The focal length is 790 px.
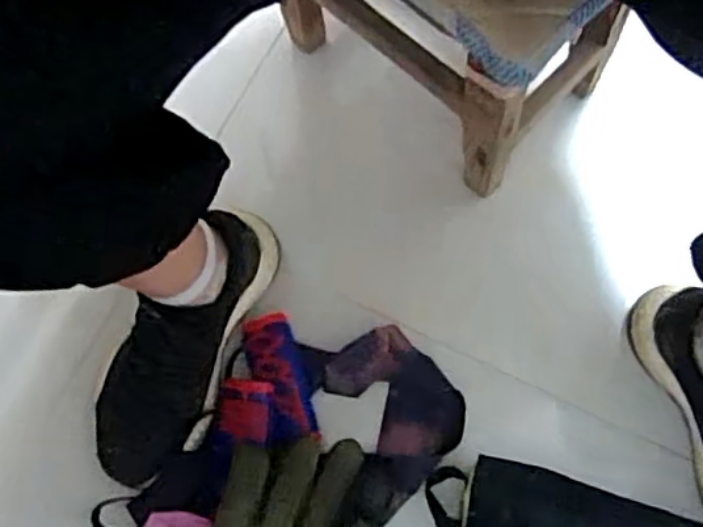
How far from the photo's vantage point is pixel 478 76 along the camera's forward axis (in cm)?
58.1

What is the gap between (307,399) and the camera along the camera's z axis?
663mm

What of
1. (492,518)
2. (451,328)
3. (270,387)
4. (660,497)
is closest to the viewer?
(492,518)

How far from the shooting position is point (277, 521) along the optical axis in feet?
2.01

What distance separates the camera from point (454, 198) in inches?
31.03

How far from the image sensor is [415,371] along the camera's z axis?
0.68 meters

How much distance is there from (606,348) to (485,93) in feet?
0.86

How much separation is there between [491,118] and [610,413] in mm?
277

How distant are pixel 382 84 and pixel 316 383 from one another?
32.3 cm

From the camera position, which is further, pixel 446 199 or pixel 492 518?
pixel 446 199

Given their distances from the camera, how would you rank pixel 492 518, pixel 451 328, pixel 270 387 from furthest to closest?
pixel 451 328 → pixel 270 387 → pixel 492 518

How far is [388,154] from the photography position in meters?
0.81

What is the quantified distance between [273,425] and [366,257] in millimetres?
224

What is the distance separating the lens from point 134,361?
660mm

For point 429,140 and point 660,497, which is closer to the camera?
point 429,140

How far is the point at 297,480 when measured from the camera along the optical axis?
2.052ft

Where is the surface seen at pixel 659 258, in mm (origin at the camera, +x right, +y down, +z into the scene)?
(305, -5, 770)

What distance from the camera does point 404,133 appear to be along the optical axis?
0.81 meters

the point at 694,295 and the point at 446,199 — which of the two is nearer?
the point at 694,295

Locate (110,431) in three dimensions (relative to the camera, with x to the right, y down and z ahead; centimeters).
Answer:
(-19.8, 14.0, 65.7)

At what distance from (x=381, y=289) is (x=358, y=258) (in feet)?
0.13

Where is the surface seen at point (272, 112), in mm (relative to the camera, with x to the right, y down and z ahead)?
(-78, -150, 819)

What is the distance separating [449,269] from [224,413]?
26.3 centimetres
